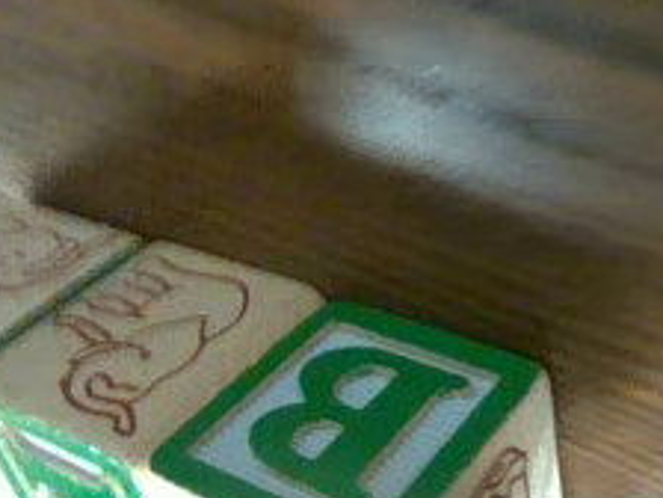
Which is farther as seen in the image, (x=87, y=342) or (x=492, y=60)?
(x=87, y=342)

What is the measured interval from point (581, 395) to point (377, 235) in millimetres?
28

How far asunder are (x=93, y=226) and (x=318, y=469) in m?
0.06

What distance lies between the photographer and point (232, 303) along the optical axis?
0.12 m

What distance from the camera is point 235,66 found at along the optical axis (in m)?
0.10

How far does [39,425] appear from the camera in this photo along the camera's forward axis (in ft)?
0.35

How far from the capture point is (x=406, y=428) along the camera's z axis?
0.310ft

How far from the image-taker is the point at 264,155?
0.361 feet

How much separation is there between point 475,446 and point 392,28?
0.04 metres

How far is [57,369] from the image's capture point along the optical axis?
0.373 ft

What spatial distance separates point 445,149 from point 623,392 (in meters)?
0.03

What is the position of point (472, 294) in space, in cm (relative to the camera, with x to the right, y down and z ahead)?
(1.5, 0.5, 10.0)

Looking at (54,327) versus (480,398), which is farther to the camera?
(54,327)

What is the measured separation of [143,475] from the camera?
3.86 inches

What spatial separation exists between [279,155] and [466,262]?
0.03 m

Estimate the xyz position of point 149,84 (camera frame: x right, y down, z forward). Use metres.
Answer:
(-0.020, -0.019, 0.117)

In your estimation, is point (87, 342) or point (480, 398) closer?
point (480, 398)

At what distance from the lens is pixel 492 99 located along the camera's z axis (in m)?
0.08

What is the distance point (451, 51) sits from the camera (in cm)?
8.5

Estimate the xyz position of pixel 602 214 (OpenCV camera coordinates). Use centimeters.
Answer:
(2.4, -0.3, 8.3)
